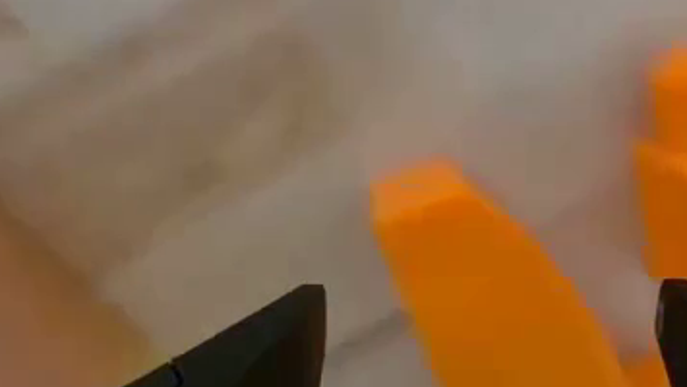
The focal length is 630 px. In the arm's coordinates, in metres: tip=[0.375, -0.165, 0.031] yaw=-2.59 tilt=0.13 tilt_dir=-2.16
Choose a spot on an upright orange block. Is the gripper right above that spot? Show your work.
Upright orange block: at (511, 349)
Going straight down, the gripper lands at: (482, 280)
Error right in the picture: about 0.006 m
Error up in the picture: about -0.015 m
Picture right, in the arm's axes = (cos(yaw), sin(yaw)) = (cos(-2.59), sin(-2.59)) = (-0.852, -0.524)
Picture up, in the arm's axes = (-sin(yaw), cos(yaw)) = (0.524, -0.852)
Move = error right * picture right + error up * picture up = 0.006 * (-0.852, -0.524) + (-0.015) * (0.524, -0.852) = (-0.013, 0.010) m
New position = tip + move = (0.375, -0.165) + (-0.013, 0.010) = (0.362, -0.155) m
Distance to move = sqrt((-0.013)^2 + 0.010^2) = 0.016 m
Lined up (within 0.02 m)? 0.016 < 0.02, so yes
